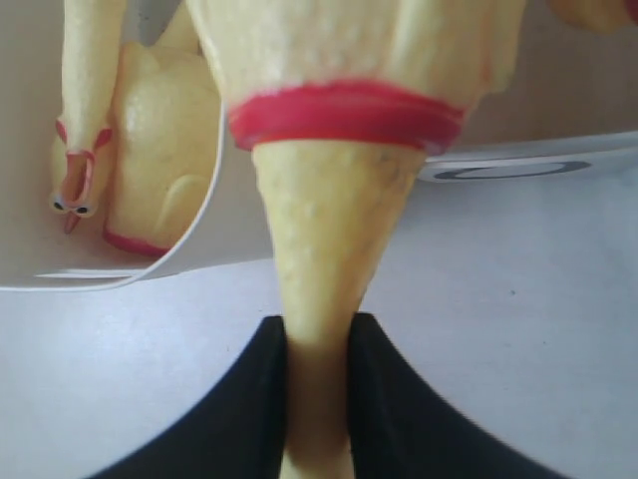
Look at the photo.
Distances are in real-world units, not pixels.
- Quick check: how far is point (155, 330) from point (310, 189)?
- 28.8 cm
- What's the distance from my viewpoint to point (310, 189)?
- 9.3 cm
- Quick one: depth of point (176, 429)?
- 7.2 cm
- farther from camera: point (155, 330) than point (462, 382)? Write 1 for yes and 0 for no.
- 1
- Seen from the camera, which is farther off, point (541, 88) or point (266, 331)?
- point (541, 88)
- From the camera, how far is point (512, 359)?
- 26.5 cm
